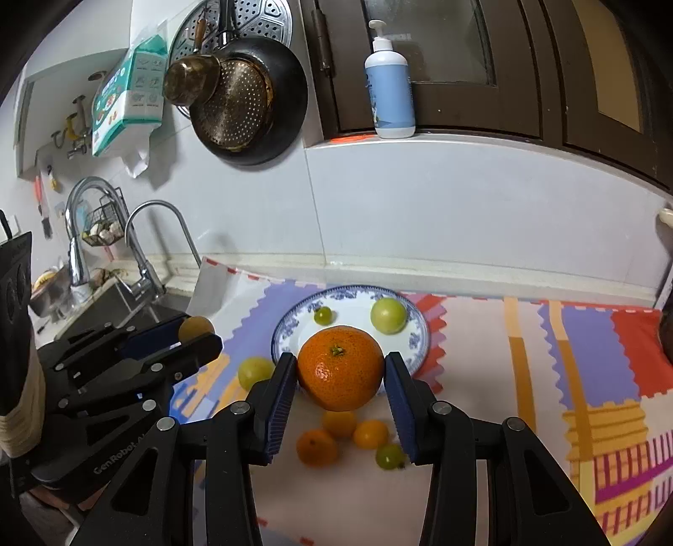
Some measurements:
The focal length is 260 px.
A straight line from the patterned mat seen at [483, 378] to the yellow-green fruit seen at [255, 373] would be 27.5 cm long.
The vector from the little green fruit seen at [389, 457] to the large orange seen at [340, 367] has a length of 16.3 cm.
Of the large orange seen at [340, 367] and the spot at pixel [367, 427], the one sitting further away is the spot at pixel [367, 427].
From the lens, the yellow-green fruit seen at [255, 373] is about 28.0 cm away.
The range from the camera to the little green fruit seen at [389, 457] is 19.9 cm.
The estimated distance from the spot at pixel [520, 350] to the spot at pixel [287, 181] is 43.1 cm.
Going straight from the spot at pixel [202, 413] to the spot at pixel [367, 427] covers 21.8 cm.
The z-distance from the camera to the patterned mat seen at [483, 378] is 26.9 cm.
